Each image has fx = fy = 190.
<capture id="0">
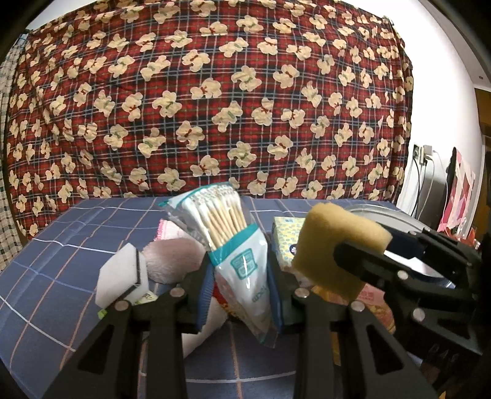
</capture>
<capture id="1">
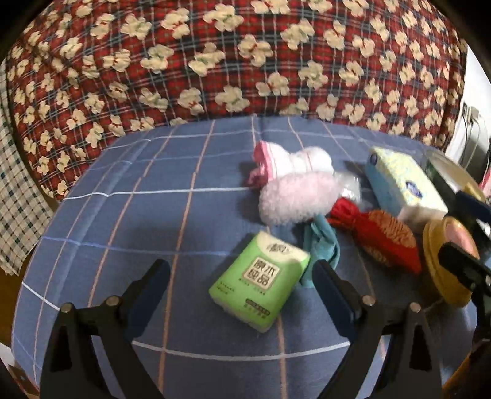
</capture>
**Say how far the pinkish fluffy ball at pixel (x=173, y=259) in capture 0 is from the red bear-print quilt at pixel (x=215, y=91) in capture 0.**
My estimate is 39.9 cm.

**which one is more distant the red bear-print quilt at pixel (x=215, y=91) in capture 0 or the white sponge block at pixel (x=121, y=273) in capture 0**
the red bear-print quilt

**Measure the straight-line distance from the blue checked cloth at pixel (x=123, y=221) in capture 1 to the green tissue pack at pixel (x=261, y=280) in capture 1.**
About 18.0 cm.

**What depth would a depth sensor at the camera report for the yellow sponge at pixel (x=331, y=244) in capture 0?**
Around 11.3 cm.

